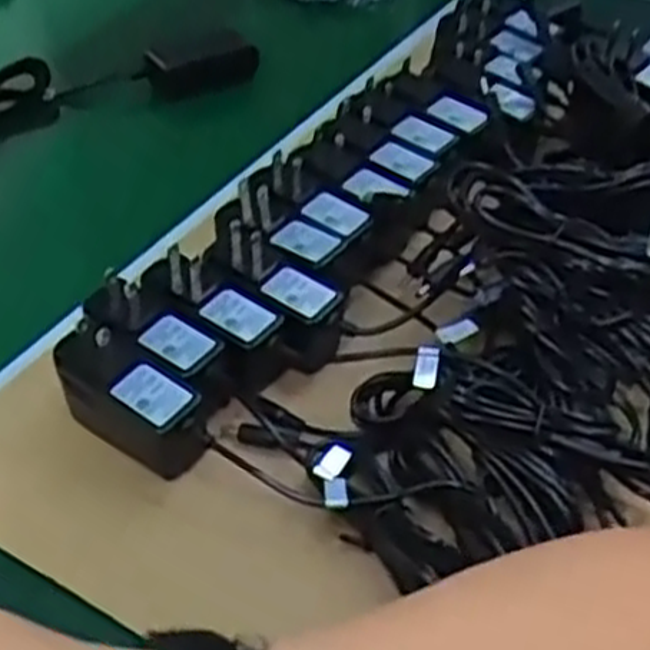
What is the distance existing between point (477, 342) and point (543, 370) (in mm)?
42

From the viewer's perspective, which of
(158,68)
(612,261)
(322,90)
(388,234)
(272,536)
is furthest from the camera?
(322,90)

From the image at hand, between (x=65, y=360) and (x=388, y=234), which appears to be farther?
(x=388, y=234)

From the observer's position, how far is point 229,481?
447 mm

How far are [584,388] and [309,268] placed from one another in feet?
0.448

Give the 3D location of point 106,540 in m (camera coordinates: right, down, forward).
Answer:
(-0.091, 0.090, 0.427)

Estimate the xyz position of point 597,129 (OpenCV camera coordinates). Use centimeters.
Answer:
(15.4, -11.1, 59.9)

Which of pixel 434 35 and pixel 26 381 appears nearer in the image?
pixel 26 381

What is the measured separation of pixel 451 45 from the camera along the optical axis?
64.7 cm

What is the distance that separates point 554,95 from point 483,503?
30.7 cm

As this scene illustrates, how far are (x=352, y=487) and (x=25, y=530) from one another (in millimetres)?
139

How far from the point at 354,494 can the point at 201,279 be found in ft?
0.419

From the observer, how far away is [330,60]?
3.024 ft

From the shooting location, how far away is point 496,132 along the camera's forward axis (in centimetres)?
56.8

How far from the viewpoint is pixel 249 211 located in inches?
20.45

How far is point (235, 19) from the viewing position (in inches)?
37.32

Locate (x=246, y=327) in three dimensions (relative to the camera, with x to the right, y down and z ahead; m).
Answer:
(-0.036, 0.001, 0.470)

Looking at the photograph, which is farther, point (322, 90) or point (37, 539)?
point (322, 90)

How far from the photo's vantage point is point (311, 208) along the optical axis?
21.02 inches

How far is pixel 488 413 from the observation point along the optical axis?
1.377ft

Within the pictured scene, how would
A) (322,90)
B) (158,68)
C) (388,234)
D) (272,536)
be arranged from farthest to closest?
(322,90)
(158,68)
(388,234)
(272,536)

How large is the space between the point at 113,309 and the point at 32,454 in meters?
0.073

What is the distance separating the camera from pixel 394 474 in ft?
1.430
